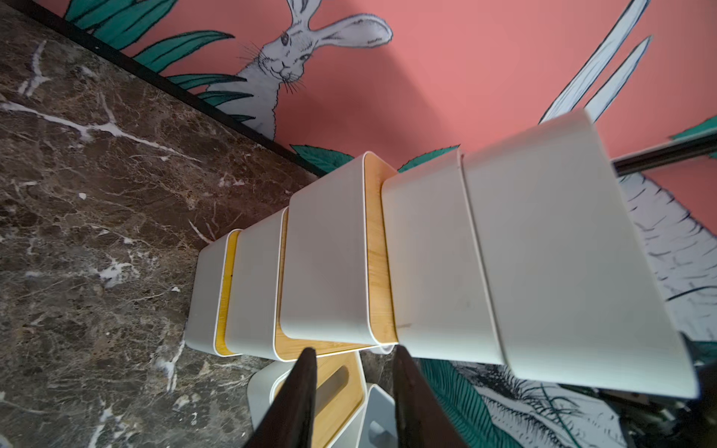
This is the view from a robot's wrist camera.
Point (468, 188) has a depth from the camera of 14cm.
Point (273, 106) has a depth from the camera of 45cm.
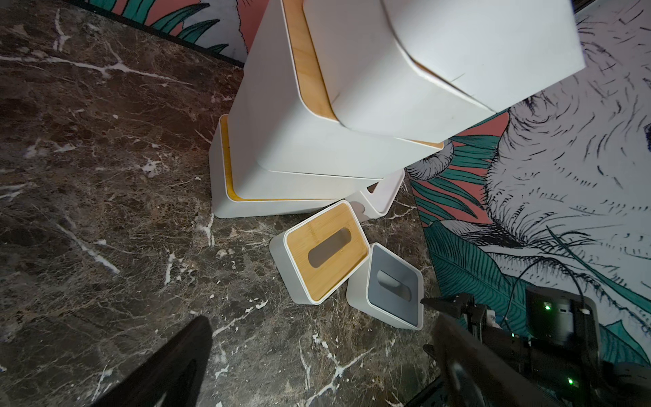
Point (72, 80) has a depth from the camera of 32cm.
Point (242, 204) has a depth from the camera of 32cm.
